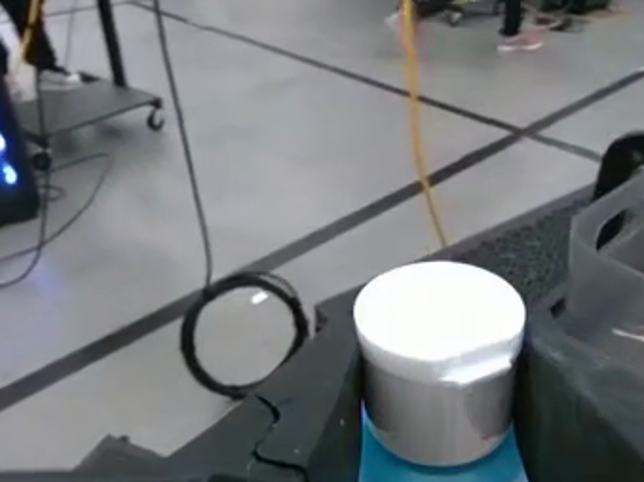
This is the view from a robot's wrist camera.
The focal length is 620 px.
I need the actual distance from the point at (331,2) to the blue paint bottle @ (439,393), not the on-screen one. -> approx 4815 mm
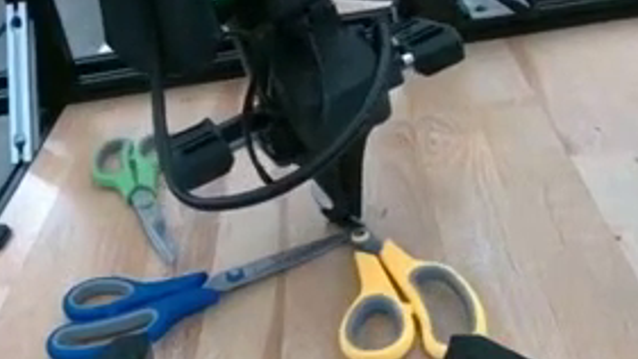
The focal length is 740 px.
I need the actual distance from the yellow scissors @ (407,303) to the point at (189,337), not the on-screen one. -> approx 119 mm
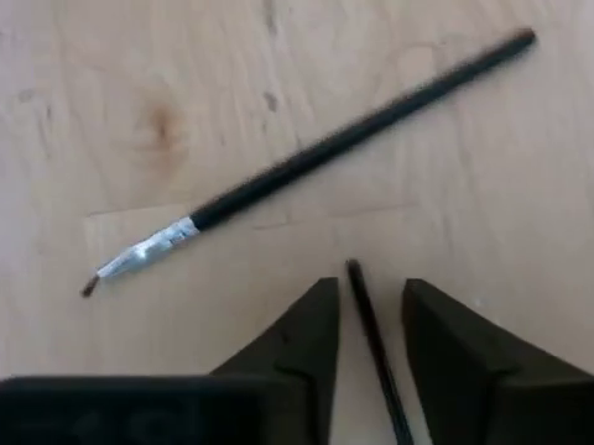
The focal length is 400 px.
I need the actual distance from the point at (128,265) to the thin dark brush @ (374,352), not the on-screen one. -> approx 68 mm
